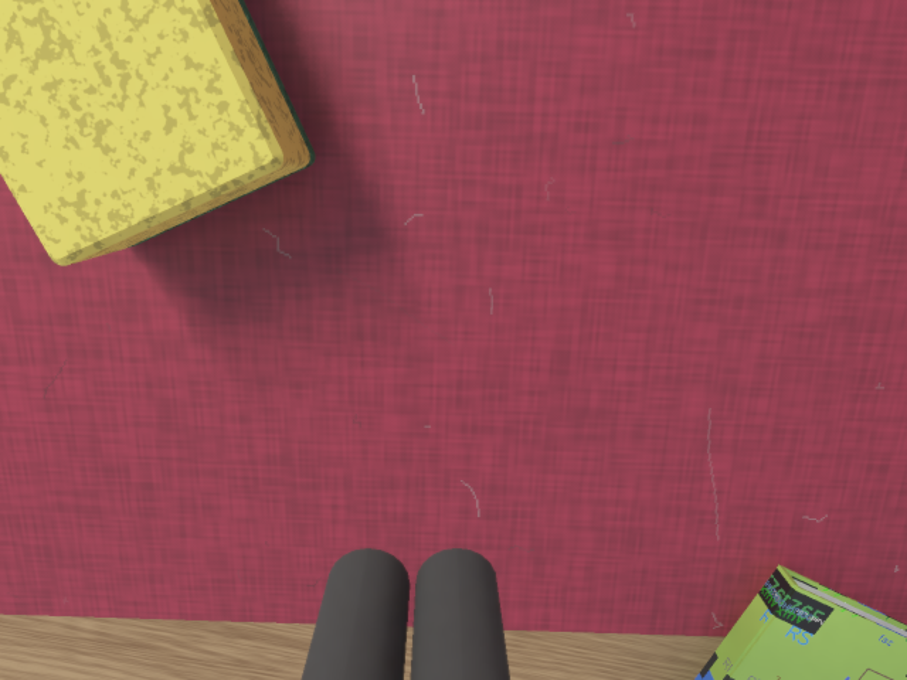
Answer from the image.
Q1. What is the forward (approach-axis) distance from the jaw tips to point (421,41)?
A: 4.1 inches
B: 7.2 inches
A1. A

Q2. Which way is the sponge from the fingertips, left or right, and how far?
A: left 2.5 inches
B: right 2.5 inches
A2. A

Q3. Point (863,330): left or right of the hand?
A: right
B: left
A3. A

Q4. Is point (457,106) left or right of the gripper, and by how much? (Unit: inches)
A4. right 0.4 inches

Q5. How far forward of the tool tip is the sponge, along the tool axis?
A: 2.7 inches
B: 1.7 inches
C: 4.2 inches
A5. A

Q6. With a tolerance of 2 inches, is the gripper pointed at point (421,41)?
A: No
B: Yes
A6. A

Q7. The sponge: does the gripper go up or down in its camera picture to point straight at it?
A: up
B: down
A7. A

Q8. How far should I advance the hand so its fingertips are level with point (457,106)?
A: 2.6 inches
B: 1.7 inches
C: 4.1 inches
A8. C

